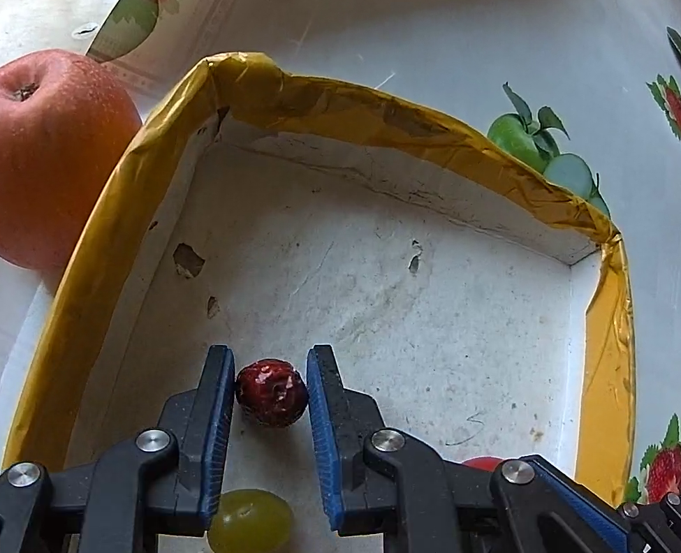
Question: Find the distance between the spot at (117,360) and the camera. Roughly is fine. Reply in plain English.
Answer: The spot at (117,360) sits about 0.12 metres away.

Question: Find the distance between the spot at (86,328) and the camera. Roughly is fine. Reply in plain English.
Answer: The spot at (86,328) sits about 0.09 metres away.

Question: Find the distance between the spot at (341,438) and the camera. Roughly is fine. Reply in plain English.
Answer: The spot at (341,438) sits about 0.08 metres away.

